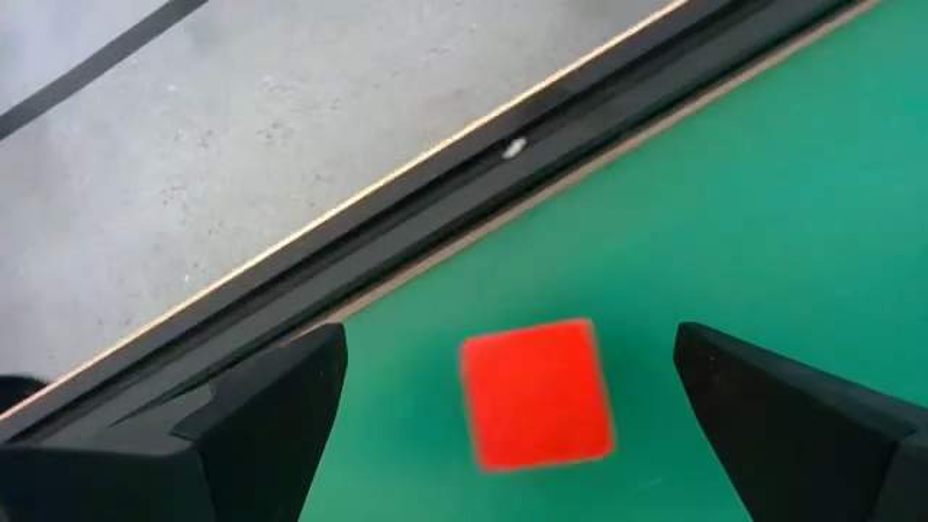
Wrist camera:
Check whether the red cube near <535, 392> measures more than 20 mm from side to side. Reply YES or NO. YES.
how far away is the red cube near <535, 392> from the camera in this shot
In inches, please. Approximately 4 in.
